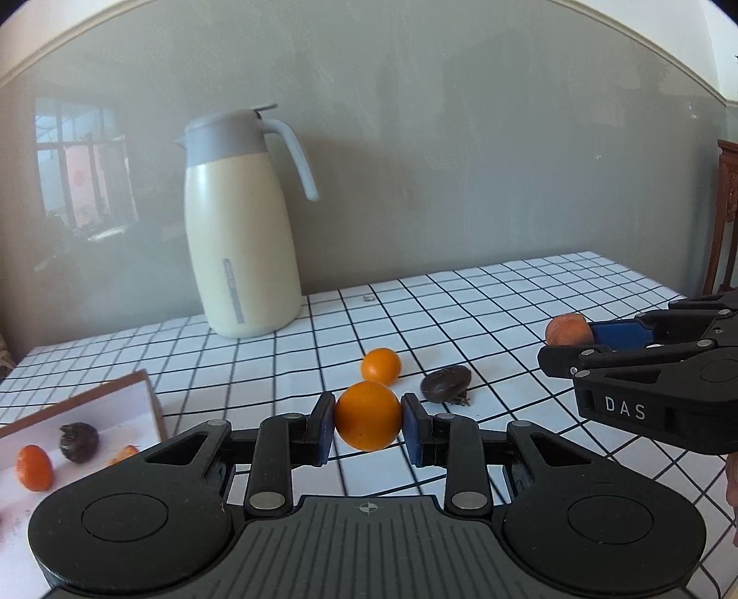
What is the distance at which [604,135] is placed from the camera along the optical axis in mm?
528

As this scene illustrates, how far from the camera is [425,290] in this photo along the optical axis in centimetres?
49.9

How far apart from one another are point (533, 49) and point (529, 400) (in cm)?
61.5

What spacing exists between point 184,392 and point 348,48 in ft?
1.69

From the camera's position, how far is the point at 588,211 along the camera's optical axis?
589 millimetres

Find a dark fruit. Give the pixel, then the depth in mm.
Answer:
[446, 382], 269 mm

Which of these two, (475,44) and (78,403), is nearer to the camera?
(78,403)

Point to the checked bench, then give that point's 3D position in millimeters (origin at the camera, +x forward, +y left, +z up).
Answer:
(484, 295), at (467, -163, 32)

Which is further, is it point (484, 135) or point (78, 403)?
point (484, 135)

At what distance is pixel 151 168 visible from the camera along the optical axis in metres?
0.41

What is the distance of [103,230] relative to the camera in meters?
0.42

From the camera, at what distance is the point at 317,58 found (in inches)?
15.68

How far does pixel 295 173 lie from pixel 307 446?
1.468 ft

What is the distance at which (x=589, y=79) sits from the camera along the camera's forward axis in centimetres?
47.1

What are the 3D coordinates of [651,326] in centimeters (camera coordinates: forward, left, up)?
(14.5, -15.9, -0.5)

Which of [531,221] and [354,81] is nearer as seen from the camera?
[354,81]

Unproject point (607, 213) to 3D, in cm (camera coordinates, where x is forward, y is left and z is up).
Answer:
(60.2, -52.8, 23.3)

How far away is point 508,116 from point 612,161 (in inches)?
11.69

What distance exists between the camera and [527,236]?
584 millimetres
